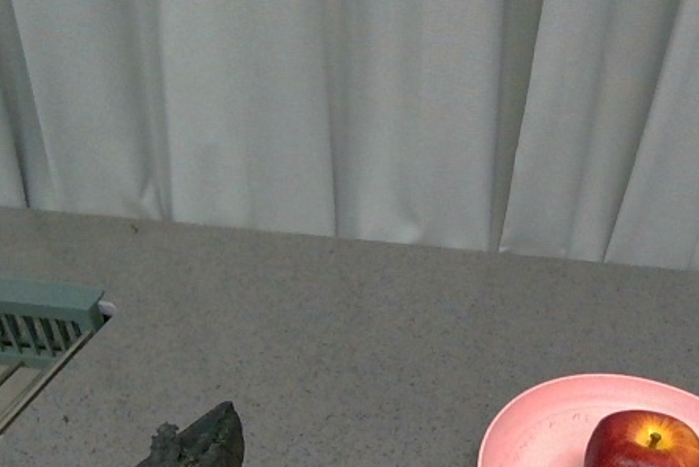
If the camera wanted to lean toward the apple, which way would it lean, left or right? right
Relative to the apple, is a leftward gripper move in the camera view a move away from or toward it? away from
